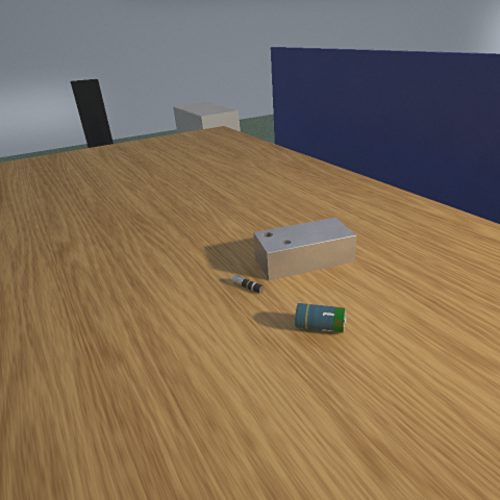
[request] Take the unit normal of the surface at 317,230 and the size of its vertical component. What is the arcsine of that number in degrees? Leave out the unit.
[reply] 90
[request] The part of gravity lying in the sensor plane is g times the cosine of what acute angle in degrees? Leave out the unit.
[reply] 29
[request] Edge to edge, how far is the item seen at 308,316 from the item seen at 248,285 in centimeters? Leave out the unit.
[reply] 6.5
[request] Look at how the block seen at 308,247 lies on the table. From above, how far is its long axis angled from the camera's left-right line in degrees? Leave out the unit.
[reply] 15
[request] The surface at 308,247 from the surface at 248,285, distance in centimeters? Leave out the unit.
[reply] 9.0
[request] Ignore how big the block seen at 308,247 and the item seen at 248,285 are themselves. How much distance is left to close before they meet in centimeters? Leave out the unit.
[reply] 2.1
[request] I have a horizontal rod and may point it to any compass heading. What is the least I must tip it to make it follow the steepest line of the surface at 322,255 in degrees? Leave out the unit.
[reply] 90
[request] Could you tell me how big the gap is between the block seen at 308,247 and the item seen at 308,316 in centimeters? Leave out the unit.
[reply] 8.3
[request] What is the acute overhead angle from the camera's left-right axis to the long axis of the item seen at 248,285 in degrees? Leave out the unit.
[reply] 39
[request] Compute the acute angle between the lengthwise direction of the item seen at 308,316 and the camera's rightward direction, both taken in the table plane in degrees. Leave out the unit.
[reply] 17
